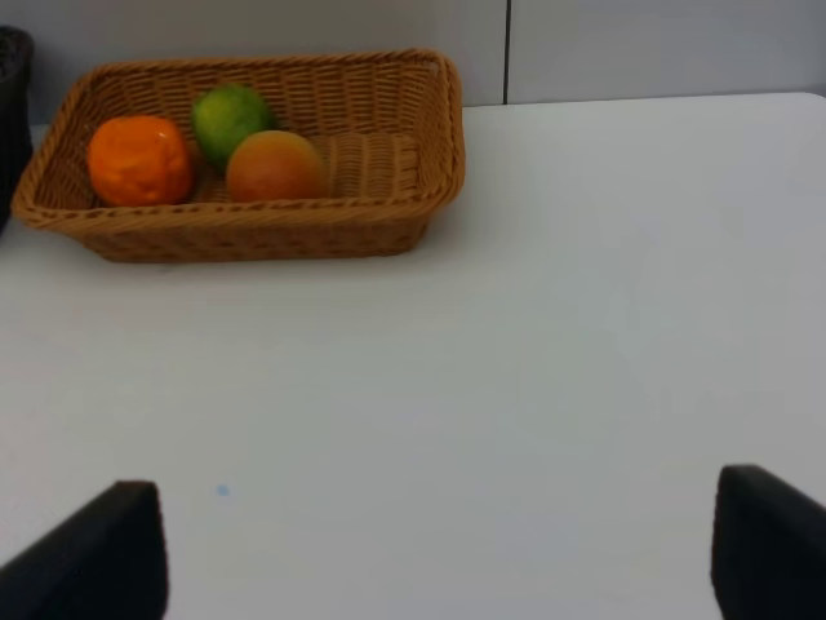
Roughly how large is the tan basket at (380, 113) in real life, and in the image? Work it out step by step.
Real size ≈ 29.4 cm
Opposite edges: (27, 169), (464, 149)
Size in pixels = √((464 − 27)² + (169 − 149)²) = 437 px
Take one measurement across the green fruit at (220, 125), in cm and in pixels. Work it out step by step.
Real size ≈ 5.7 cm
Opposite edges: (199, 143), (259, 96)
Size in pixels = √((259 − 199)² + (143 − 96)²) = 76 px
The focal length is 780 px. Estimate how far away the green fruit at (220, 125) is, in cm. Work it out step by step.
Depth = focal length × real size ÷ size in pixels = 780 × 5.7 ÷ 76 = 58.5 cm
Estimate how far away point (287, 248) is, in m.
0.537
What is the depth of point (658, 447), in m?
0.437
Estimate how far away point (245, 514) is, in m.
0.420
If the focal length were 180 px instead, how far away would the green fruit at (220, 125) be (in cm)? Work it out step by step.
Depth = focal length × real size ÷ size in pixels = 180 × 5.7 ÷ 76 = 13.5 cm
